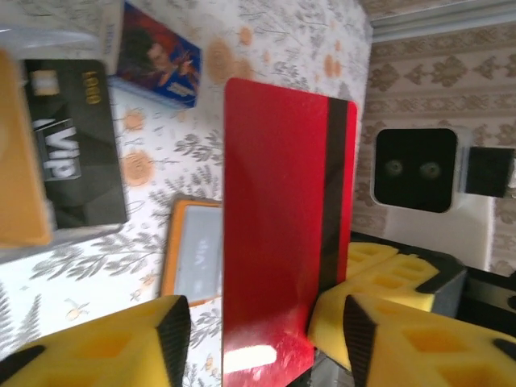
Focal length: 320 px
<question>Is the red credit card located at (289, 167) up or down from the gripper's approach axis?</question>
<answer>up</answer>
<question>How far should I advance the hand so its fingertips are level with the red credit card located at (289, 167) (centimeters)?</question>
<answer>0.6 centimeters</answer>
